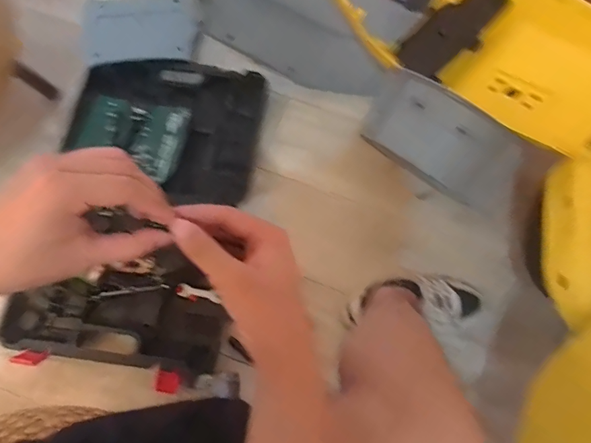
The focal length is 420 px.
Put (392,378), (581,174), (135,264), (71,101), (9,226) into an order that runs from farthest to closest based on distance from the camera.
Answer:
(71,101) → (135,264) → (581,174) → (392,378) → (9,226)

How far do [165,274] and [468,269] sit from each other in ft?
2.101

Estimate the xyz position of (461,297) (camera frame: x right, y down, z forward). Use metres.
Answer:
(0.323, 0.147, 0.814)

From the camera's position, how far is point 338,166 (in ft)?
3.055

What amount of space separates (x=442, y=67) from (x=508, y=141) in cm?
30.8

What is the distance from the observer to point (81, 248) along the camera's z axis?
276 millimetres

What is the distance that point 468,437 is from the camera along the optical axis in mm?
325

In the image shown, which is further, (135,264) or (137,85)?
(137,85)

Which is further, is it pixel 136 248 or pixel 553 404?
pixel 553 404

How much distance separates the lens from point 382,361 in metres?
0.403

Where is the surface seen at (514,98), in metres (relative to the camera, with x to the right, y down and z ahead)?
(0.433, -0.243, 0.827)

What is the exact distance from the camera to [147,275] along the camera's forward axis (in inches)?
32.67

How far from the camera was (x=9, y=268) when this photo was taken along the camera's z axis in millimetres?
260

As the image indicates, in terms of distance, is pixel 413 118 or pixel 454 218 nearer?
pixel 413 118

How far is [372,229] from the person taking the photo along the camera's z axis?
950 millimetres

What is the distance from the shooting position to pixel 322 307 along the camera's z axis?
2.424 feet

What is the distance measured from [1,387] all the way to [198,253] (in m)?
0.758

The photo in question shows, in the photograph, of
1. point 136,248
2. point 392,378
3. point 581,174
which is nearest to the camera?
point 136,248

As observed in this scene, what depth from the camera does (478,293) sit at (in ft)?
2.877

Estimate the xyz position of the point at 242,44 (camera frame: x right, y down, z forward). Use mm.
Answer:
(-119, -400, 944)

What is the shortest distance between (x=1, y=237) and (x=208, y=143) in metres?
0.668

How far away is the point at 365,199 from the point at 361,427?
2.036 feet

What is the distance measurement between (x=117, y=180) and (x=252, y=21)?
0.761 m
